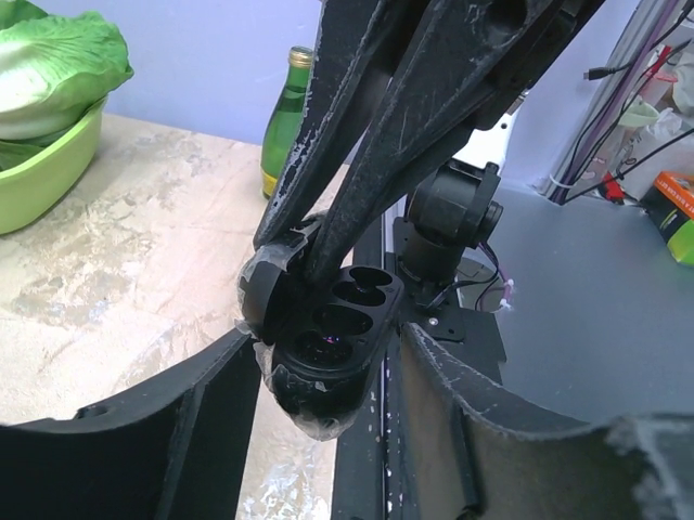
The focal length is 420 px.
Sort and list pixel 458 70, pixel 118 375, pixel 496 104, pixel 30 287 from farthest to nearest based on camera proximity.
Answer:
pixel 30 287 → pixel 118 375 → pixel 496 104 → pixel 458 70

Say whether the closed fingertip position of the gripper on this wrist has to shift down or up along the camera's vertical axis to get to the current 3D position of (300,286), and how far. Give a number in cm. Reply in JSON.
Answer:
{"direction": "up", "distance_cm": 1.8}

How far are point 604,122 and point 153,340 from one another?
672mm

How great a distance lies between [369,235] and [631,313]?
34.3 cm

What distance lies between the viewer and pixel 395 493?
1.008 ft

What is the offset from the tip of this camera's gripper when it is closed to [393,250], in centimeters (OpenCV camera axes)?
(5.6, -4.0, 37.3)

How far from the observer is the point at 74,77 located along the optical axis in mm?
426

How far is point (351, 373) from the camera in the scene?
0.098m

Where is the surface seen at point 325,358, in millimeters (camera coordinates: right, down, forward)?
(-7, 23, 101)

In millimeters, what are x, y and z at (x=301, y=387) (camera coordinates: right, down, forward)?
(-12, 28, 95)

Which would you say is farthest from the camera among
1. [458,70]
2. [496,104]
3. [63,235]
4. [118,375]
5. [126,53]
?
[126,53]

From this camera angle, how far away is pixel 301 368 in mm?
96

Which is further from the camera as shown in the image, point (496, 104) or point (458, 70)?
point (496, 104)

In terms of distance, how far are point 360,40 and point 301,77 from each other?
41.0 cm

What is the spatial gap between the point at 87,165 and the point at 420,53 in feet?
1.791

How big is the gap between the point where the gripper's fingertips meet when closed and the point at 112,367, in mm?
272

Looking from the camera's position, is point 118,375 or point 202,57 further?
point 202,57

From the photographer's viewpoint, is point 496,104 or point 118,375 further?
point 118,375

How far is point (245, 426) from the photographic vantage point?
4.68 inches

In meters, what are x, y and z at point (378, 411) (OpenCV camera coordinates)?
(0.021, 0.126, 0.359)

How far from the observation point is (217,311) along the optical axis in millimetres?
403

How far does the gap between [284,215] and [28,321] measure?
360 mm

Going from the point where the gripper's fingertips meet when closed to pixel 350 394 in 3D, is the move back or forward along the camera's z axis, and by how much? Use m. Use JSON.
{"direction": "back", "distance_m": 0.049}

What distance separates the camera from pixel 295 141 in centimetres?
10.3

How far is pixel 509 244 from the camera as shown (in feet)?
1.917

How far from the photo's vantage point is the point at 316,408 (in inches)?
3.83

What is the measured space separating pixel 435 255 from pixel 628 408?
0.240 metres
